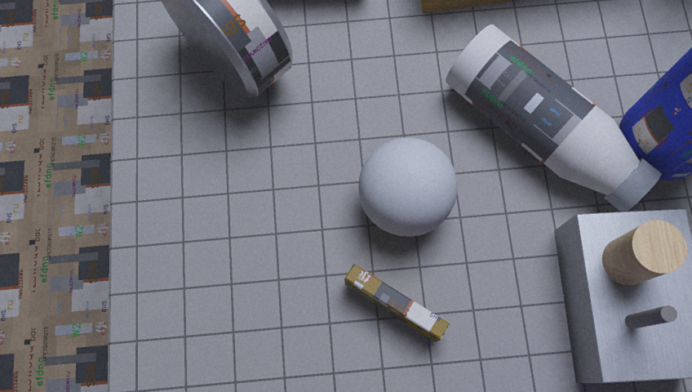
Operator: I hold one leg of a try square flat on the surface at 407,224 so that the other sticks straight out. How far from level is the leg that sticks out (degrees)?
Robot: 25°.
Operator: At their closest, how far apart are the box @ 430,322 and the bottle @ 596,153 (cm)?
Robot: 10.8 cm.
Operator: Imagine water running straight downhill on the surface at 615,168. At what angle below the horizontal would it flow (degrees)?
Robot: 29°.
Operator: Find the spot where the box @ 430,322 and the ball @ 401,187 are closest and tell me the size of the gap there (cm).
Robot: 2.5 cm.
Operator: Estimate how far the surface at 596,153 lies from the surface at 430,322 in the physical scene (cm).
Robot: 12.9 cm.
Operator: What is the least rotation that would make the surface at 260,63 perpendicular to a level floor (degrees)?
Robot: 21°.
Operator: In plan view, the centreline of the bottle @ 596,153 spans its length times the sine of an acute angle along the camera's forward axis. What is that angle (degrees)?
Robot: 44°.
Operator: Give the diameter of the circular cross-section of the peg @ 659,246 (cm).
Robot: 2.5 cm.
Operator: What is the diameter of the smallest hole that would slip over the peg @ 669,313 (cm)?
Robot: 0.7 cm.
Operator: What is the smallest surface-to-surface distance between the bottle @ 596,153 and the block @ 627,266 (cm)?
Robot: 0.4 cm.
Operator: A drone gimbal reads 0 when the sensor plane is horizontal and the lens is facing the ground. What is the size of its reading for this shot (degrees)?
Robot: 16°.
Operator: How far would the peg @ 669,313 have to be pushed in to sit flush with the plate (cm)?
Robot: 4.0 cm.
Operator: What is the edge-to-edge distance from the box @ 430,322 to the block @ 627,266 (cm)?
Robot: 7.0 cm.
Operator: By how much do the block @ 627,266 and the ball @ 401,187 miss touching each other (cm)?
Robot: 6.3 cm.
